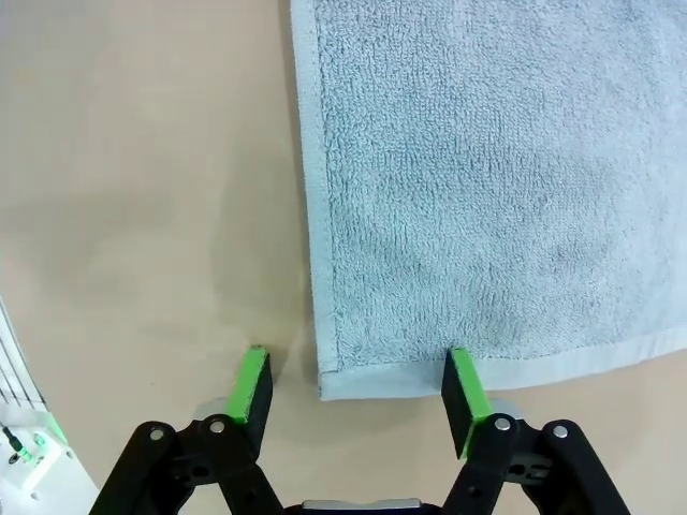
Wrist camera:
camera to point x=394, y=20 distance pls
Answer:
Approximately 104mm
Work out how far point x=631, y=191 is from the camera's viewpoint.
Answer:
Approximately 123mm
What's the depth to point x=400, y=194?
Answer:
Approximately 124mm
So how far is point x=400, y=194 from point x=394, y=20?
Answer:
Approximately 57mm
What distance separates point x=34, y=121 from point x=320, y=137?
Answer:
Approximately 115mm
